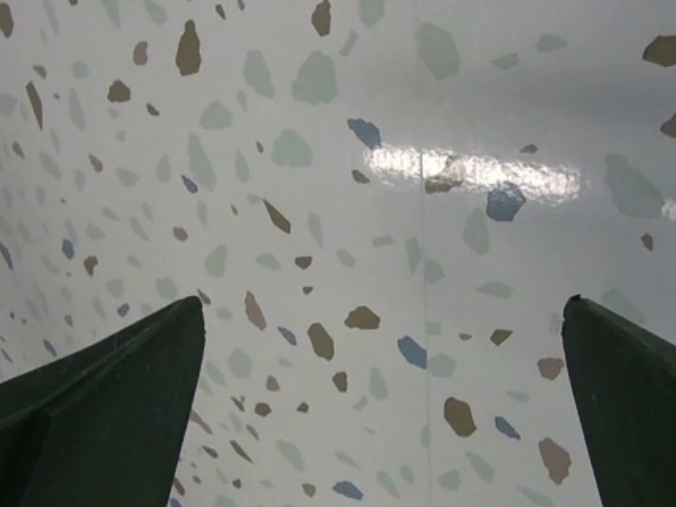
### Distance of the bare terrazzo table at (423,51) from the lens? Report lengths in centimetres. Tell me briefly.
Looks like 19.8 centimetres.

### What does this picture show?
It shows a pale, speckled terrazzo-patterned surface with two dark gripper fingers reaching in from the lower left and lower right.

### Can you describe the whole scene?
A glossy white surface covered in green, brown and blue terrazzo-style flecks fills the view, with a bright reflection toward the upper right and a faint seam running down it. Two dark gripper fingers enter from the lower corners, and no objects are resting on the surface.

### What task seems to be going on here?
No clear task is visible, as the open gripper is just facing an empty surface.

